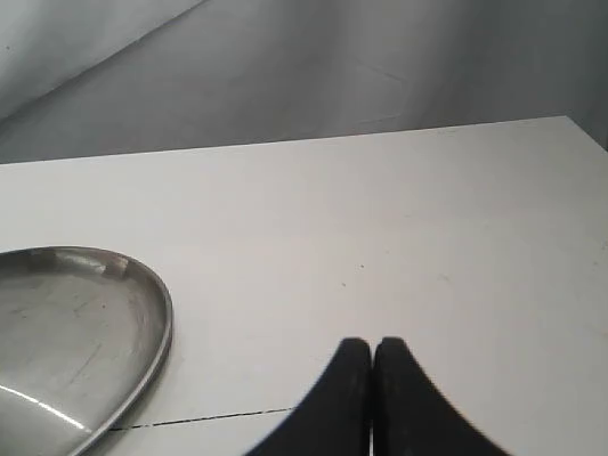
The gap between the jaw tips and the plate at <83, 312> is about 367 mm.
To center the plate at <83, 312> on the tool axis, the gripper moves 206 mm to the left and 116 mm down.
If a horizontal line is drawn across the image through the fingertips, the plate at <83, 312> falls above it.
